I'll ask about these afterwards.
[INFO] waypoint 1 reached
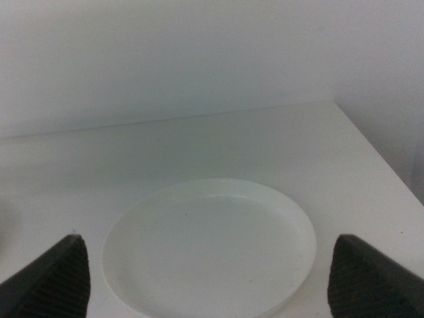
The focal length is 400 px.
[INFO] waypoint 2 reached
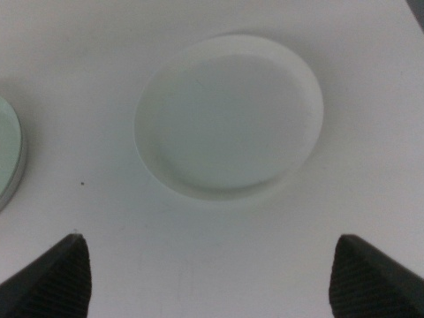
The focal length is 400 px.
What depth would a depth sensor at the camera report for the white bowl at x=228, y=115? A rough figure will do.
About 0.41 m.
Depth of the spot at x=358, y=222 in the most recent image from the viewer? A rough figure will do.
About 0.36 m.
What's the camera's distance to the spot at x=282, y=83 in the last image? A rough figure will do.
About 0.41 m.
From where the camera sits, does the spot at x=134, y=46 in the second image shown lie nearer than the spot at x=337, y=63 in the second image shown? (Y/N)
N.
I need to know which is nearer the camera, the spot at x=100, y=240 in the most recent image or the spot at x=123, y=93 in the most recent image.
The spot at x=100, y=240 in the most recent image.
